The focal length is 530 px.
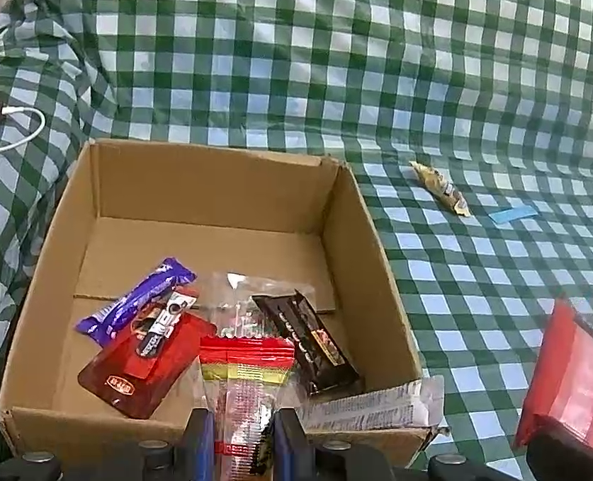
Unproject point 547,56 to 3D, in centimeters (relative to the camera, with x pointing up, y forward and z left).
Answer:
(33.7, 83.4, -45.5)

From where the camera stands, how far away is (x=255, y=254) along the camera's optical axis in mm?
568

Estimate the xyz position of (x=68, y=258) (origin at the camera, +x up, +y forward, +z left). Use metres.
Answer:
(-0.014, 0.443, 0.205)

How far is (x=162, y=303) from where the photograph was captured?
0.467 meters

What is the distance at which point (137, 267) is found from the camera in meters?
0.514

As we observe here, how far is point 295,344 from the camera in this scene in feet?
1.457

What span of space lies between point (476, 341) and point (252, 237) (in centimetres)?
27.7

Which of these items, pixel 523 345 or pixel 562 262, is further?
pixel 562 262

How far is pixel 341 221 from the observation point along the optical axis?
546 millimetres

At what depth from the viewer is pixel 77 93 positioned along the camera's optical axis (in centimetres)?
65.1

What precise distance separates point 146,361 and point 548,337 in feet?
1.056

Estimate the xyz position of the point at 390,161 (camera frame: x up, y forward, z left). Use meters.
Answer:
(0.127, 0.828, -0.150)

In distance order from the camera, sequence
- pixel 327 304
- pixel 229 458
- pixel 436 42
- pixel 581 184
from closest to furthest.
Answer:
1. pixel 229 458
2. pixel 327 304
3. pixel 436 42
4. pixel 581 184

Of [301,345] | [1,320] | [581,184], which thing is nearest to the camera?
[1,320]

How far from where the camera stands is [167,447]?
96 mm

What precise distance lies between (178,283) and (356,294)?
166 millimetres

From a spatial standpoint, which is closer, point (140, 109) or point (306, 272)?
point (306, 272)

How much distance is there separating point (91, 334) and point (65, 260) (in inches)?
2.75

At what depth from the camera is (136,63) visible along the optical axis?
0.737 meters

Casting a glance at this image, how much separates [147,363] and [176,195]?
21.8 cm

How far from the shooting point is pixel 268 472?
13.1cm

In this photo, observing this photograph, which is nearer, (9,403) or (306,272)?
(9,403)

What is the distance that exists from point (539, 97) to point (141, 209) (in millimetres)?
721
